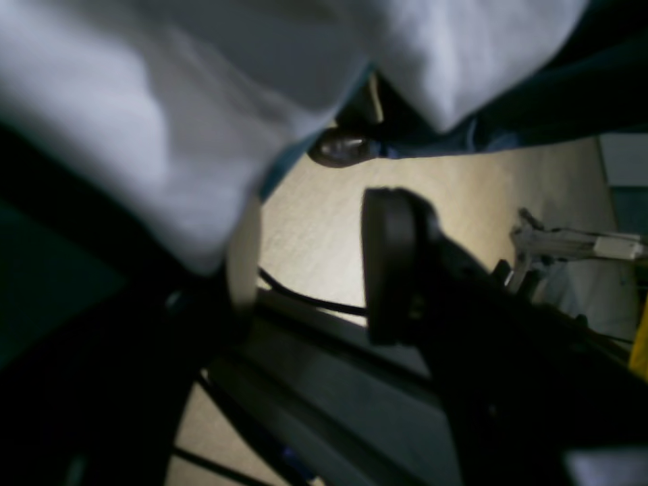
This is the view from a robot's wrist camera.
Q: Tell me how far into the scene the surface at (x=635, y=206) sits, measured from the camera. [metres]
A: 2.5 meters.
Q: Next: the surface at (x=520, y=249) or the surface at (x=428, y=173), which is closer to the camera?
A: The surface at (x=428, y=173).
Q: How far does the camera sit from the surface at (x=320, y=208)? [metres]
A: 1.0 meters.
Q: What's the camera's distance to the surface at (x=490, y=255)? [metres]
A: 1.6 meters.
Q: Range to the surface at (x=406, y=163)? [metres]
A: 1.1 meters.
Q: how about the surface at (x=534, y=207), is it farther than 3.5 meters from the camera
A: No.
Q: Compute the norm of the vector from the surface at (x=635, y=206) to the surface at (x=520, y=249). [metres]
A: 1.5 meters.
